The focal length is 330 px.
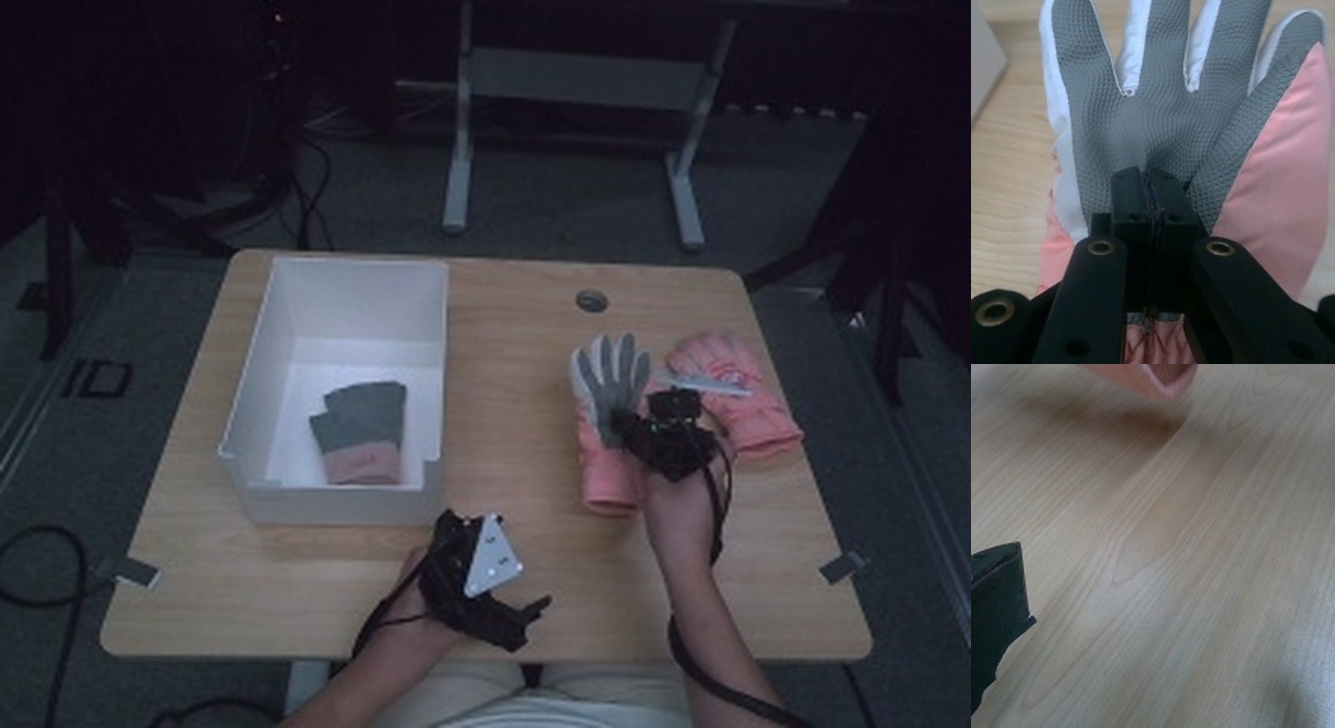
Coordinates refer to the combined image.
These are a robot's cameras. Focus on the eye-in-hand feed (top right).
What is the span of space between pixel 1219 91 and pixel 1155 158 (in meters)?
0.042

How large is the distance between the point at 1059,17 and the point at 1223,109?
78 mm

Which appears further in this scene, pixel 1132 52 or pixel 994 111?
pixel 994 111

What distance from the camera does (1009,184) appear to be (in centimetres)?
24.1

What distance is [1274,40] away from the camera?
14.3cm

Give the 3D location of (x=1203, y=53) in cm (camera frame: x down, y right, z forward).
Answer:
(-5.6, 2.2, 14.9)

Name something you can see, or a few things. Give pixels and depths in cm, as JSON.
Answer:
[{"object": "pink glove", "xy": [1273, 175], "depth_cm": 12.2}]

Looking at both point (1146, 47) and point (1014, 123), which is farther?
point (1014, 123)

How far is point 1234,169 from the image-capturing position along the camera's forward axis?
0.404 ft

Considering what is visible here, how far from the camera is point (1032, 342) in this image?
0.180 feet

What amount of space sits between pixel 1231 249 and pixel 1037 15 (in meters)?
0.389

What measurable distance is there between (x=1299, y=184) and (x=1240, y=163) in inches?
0.86

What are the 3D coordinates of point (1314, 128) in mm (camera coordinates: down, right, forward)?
(-19, 57, 126)

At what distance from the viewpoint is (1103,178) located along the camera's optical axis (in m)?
0.127

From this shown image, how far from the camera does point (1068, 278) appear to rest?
61 millimetres

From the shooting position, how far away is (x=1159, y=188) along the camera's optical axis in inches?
3.76

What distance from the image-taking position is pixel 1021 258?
209 millimetres

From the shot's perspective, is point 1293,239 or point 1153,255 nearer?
point 1153,255
